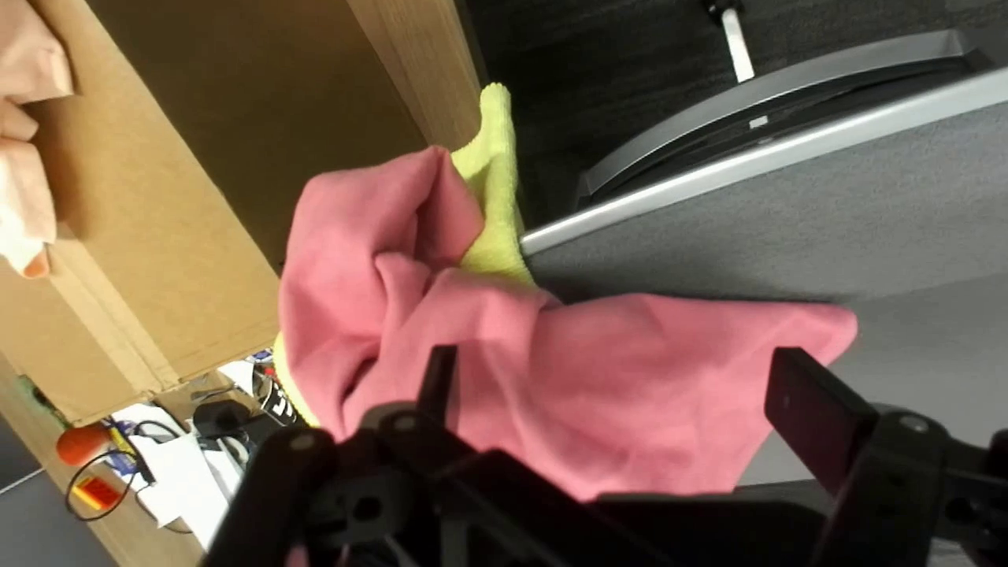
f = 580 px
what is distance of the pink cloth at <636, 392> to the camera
17.7 cm

